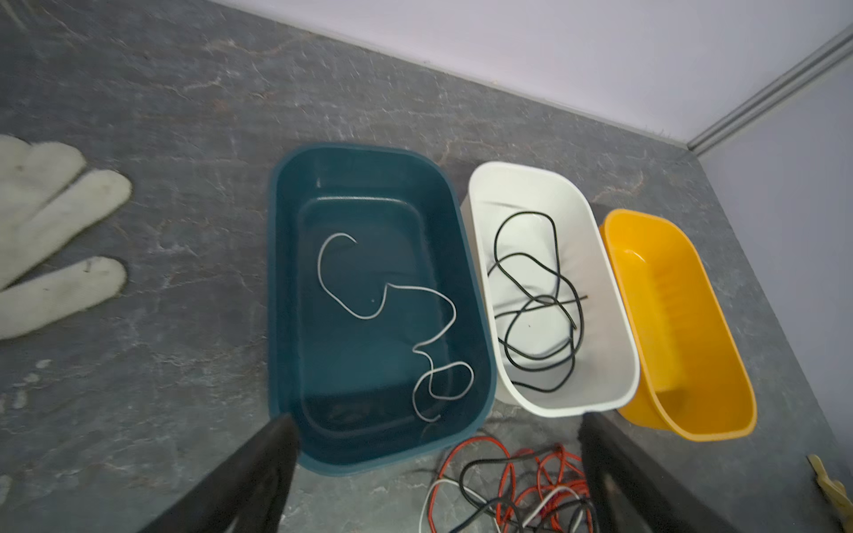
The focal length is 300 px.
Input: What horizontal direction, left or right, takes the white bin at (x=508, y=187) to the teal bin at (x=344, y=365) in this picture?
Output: Left.
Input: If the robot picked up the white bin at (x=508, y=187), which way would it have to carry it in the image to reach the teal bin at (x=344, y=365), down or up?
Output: Down.
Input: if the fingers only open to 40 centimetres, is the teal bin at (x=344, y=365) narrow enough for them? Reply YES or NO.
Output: YES.
